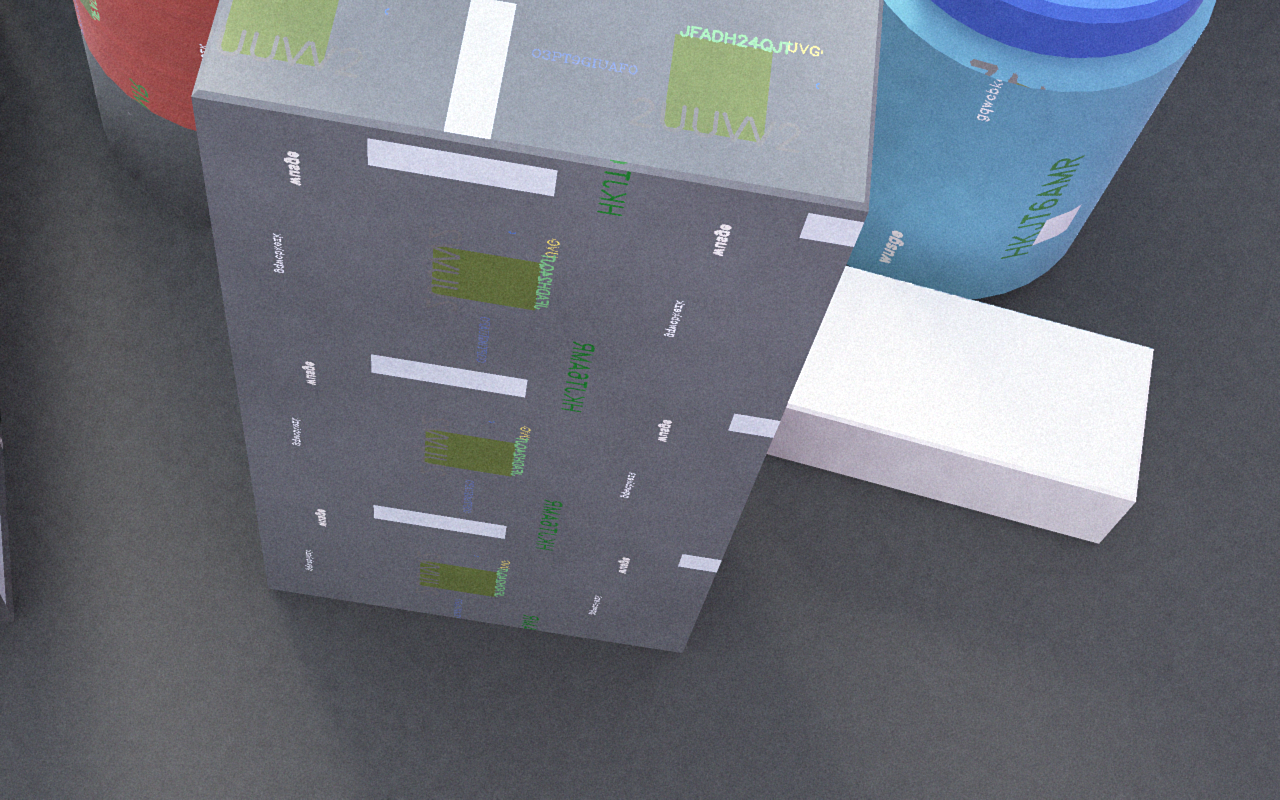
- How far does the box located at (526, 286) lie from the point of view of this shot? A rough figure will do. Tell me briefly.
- Along the camera's viewing axis, the box located at (526, 286) is 0.28 m out.
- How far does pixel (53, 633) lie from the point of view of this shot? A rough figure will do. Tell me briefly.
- Along the camera's viewing axis, pixel (53, 633) is 0.39 m out.
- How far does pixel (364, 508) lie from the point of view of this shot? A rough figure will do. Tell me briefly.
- Along the camera's viewing axis, pixel (364, 508) is 0.36 m out.
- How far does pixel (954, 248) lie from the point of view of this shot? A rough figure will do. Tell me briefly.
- Along the camera's viewing axis, pixel (954, 248) is 0.43 m out.
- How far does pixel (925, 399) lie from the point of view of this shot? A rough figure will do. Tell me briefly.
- Along the camera's viewing axis, pixel (925, 399) is 0.41 m out.
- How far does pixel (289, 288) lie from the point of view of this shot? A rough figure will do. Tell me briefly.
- Along the camera's viewing axis, pixel (289, 288) is 0.28 m out.
